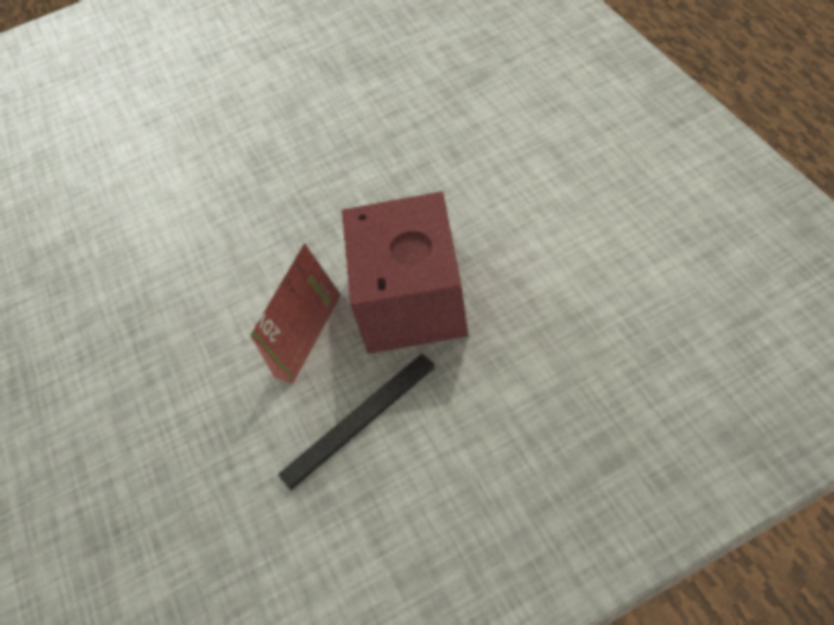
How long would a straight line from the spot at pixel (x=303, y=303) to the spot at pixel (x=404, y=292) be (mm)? 101 mm.
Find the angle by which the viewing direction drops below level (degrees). 56°.
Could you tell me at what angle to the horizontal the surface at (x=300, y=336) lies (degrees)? 75°.
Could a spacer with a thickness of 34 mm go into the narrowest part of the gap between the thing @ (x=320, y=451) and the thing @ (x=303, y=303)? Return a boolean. True
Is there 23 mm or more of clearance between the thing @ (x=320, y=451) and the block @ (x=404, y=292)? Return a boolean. False
